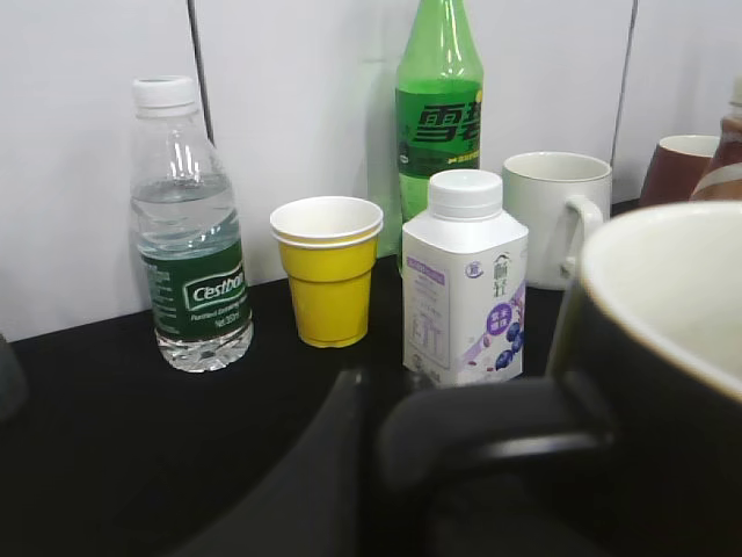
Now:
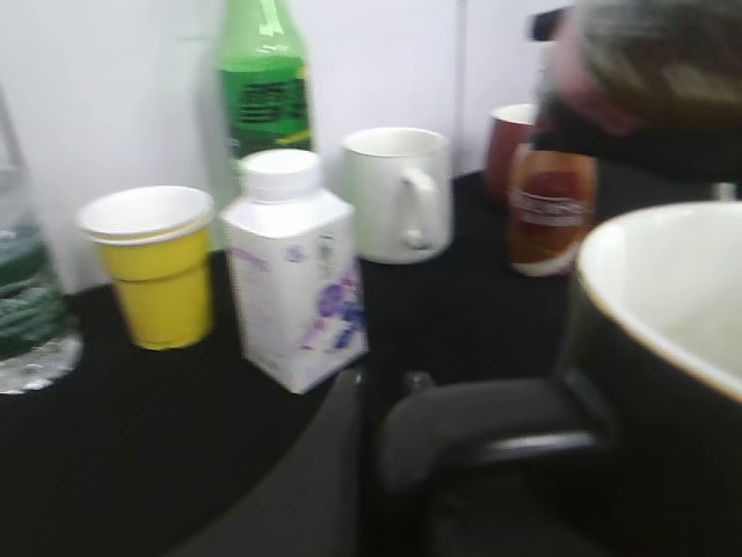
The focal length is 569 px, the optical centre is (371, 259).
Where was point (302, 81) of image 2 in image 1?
[478, 104]
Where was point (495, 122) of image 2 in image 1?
[661, 151]
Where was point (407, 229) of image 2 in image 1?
[566, 255]
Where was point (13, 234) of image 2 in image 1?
[216, 231]
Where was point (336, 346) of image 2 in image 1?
[498, 365]
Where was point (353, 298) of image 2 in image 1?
[518, 320]
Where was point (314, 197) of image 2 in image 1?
[494, 217]
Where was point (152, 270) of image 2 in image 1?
[329, 274]
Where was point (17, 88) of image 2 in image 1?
[223, 101]
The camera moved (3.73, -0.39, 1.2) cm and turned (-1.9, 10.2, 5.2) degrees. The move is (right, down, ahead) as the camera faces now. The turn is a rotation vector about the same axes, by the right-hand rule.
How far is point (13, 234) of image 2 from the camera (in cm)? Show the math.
Same point in image 1: (216, 231)
Lens distortion: small
Without the rotation = (216, 231) rotated by (1.9, -10.2, -5.2) degrees = (97, 229)
Parallax in x = 97 - 13 = 84 px
Pixels from centre = 97 - 371 = -274 px
Depth = (focal length * move right - pixels from centre * move ahead) / parallax = (569 * 3.73 - (-274) * 1.2) / 84 = (2122.37 - (-328.8)) / 84 = 2451.17 / 84 = 29.2 cm
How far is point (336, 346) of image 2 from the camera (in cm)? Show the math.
Same point in image 1: (498, 365)
Lens distortion: small
Without the rotation = (498, 365) rotated by (1.9, -10.2, -5.2) degrees = (402, 336)
Parallax in x = 402 - 336 = 66 px
Pixels from centre = 402 - 371 = 31 px
Depth = (focal length * move right - pixels from centre * move ahead) / parallax = (569 * 3.73 - 31 * 1.2) / 66 = (2122.37 - 37.2) / 66 = 2085.17 / 66 = 31.6 cm
